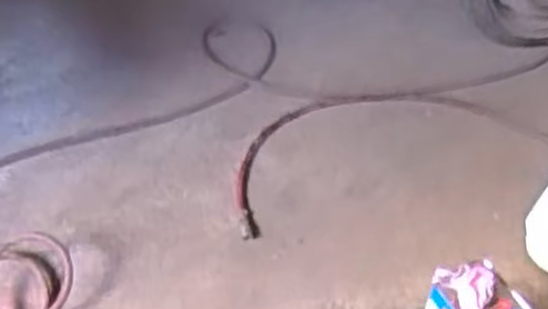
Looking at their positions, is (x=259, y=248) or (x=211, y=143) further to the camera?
(x=211, y=143)

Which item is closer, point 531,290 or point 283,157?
point 531,290

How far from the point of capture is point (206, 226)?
1.739m

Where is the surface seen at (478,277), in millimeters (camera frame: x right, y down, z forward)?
(322, 193, 1299)

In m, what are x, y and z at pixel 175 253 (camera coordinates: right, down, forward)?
(-0.203, 0.206, 1.745)

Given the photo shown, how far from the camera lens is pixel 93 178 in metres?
1.815

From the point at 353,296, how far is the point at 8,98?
95.9cm

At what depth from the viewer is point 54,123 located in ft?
6.353

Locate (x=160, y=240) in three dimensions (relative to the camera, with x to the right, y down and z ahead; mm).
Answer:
(-232, 176, 1723)

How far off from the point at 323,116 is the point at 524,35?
66.3cm

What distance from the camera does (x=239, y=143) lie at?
6.301 ft

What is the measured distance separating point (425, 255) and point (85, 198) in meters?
0.724

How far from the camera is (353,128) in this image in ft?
6.413

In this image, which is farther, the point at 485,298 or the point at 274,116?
the point at 274,116

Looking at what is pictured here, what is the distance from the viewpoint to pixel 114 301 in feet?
5.328

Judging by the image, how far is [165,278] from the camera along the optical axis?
5.404 feet

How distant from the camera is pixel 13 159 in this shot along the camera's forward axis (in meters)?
1.863

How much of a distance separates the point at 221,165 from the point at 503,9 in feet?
2.900

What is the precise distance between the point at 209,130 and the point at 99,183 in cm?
30.4

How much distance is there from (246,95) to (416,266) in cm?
61.6

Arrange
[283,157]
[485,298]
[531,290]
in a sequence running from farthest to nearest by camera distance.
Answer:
[283,157]
[531,290]
[485,298]

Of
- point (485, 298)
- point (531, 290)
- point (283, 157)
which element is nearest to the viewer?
point (485, 298)

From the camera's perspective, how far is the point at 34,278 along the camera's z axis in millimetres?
1608
